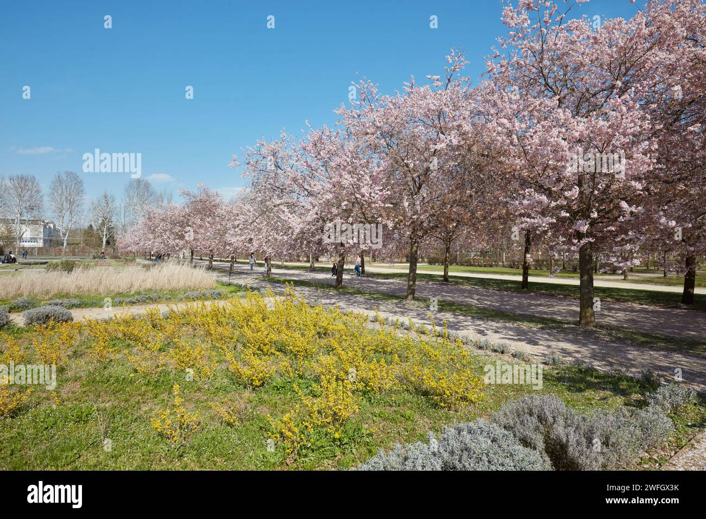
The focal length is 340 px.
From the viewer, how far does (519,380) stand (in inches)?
255

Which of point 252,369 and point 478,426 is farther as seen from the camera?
point 252,369

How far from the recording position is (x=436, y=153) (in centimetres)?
1383

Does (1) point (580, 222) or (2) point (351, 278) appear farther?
(2) point (351, 278)

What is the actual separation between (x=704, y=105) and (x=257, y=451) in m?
13.2

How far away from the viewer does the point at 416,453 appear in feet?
12.0

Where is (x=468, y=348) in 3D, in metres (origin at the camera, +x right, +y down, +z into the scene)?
(2.90, 2.25, 8.47)

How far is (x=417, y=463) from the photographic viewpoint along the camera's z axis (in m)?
3.49

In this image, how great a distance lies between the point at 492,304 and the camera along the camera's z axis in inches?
631

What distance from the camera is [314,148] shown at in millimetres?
16547

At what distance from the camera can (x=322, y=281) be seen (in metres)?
25.5

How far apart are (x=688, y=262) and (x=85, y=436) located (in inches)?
797

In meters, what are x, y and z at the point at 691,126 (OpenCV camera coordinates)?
(9.09, -3.56, 9.04)

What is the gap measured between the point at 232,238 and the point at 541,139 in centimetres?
1897

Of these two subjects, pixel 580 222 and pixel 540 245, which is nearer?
pixel 580 222

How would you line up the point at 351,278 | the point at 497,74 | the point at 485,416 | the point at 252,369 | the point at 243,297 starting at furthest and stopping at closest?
the point at 351,278
the point at 243,297
the point at 497,74
the point at 252,369
the point at 485,416

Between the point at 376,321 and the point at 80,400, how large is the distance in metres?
7.94

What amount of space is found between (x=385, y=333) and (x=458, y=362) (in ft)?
7.33

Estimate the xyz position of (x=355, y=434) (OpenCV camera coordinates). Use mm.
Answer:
(40, 2313, 4461)

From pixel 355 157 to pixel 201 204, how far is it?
76.2ft

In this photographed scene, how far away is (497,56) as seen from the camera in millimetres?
12109

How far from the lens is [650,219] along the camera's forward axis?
9.57 metres
